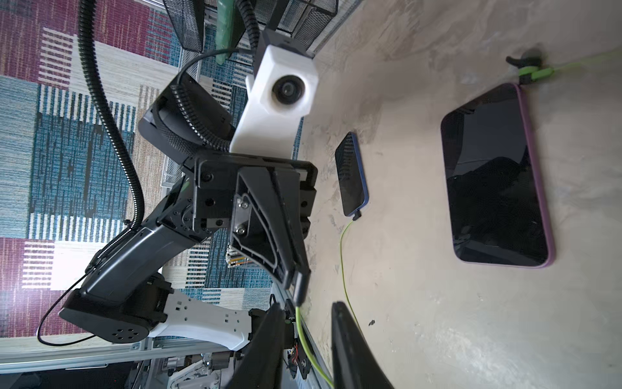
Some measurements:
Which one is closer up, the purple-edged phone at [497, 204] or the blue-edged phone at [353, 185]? the purple-edged phone
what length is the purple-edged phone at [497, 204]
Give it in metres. about 0.148 m
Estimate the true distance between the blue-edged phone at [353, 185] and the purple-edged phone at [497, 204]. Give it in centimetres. about 23.5 cm
